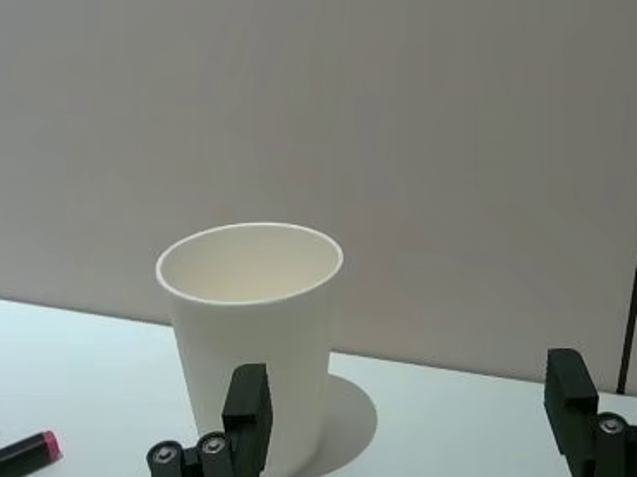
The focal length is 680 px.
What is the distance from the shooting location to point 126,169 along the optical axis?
0.462 meters

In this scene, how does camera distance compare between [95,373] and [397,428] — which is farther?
[95,373]

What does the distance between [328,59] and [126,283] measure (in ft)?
0.764

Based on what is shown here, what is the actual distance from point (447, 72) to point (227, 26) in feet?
0.432

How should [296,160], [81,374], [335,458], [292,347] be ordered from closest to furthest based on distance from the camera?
1. [292,347]
2. [335,458]
3. [296,160]
4. [81,374]

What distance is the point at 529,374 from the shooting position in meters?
0.418

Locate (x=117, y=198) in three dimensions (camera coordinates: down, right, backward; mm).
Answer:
(-28, -135, -475)

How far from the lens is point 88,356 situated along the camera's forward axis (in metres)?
0.473

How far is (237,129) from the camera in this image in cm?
41.9

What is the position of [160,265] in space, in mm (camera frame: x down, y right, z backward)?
(12, -75, -337)

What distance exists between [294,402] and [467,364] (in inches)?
5.34

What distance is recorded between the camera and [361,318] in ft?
1.459

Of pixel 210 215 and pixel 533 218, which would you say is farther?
pixel 210 215

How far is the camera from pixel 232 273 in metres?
0.378

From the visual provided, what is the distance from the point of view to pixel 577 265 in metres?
0.376

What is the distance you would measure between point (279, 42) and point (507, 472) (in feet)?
0.872

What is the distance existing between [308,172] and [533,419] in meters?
0.195

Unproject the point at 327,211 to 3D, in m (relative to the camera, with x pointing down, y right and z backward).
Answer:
(-0.017, 0.006, -0.421)

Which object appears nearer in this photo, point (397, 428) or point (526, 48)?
point (526, 48)

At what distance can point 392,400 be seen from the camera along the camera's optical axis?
0.412m

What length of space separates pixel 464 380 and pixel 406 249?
0.090 meters

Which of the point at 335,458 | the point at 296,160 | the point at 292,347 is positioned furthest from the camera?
the point at 296,160

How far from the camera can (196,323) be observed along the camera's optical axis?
0.318 meters
